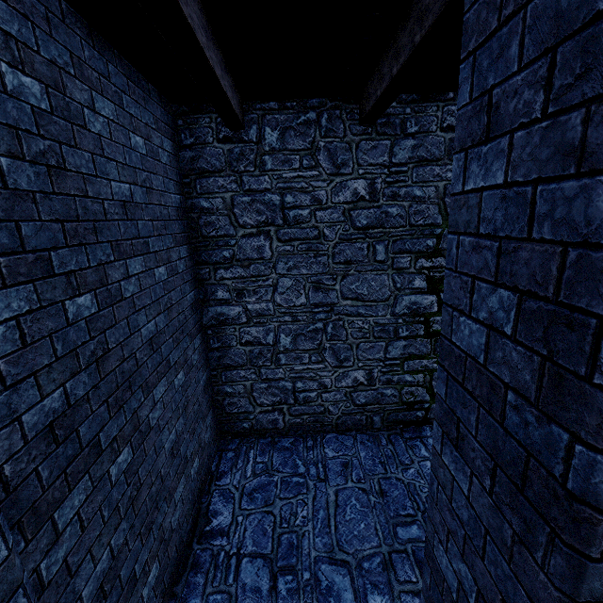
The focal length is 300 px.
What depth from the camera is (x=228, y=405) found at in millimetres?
5930

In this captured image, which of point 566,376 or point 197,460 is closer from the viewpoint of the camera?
point 566,376

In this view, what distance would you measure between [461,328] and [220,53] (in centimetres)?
352

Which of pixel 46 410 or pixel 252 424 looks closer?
pixel 46 410

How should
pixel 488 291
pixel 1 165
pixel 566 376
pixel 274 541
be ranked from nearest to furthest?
pixel 566 376, pixel 488 291, pixel 1 165, pixel 274 541

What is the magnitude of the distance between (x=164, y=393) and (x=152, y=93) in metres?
3.82

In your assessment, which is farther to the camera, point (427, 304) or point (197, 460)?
point (427, 304)

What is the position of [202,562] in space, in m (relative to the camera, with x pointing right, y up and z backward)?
(-1.29, -3.40, -3.92)

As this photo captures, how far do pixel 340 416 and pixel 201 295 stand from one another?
362 centimetres

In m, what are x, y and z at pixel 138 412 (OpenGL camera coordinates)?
(-1.68, -1.14, -3.11)

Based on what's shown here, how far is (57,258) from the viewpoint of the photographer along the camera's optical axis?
2168 mm

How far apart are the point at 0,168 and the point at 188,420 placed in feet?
12.2

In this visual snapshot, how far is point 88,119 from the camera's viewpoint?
8.50 feet

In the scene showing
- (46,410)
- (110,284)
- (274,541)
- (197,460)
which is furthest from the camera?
(197,460)

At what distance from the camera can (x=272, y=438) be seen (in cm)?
609

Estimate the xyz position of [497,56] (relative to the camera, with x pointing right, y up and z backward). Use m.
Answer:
(0.74, 0.92, -1.14)

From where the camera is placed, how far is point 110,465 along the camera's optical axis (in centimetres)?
262

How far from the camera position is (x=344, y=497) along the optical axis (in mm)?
4719

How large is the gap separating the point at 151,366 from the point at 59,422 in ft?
4.40

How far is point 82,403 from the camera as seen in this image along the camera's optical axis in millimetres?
2326

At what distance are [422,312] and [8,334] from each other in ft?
17.9

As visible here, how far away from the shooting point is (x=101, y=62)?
2826 millimetres

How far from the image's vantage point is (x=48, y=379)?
2025 mm
